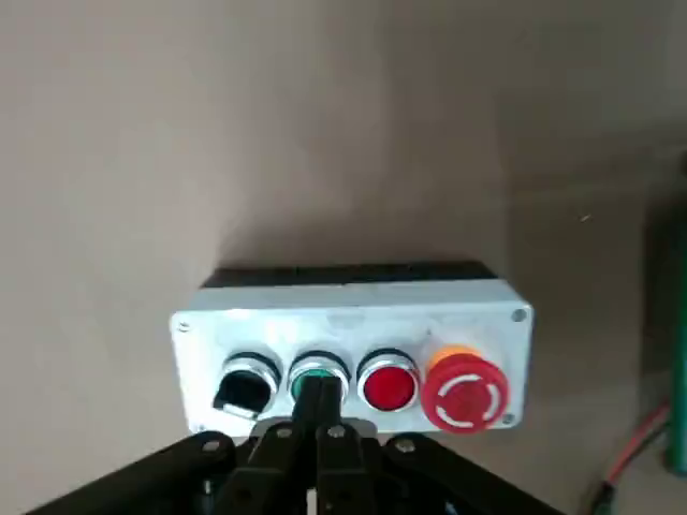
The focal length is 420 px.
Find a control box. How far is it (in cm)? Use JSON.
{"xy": [423, 342], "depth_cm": 19.6}
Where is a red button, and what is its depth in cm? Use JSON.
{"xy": [466, 388], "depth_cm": 18.1}
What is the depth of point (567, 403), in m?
0.29
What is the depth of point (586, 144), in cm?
23.6
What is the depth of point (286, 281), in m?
0.23
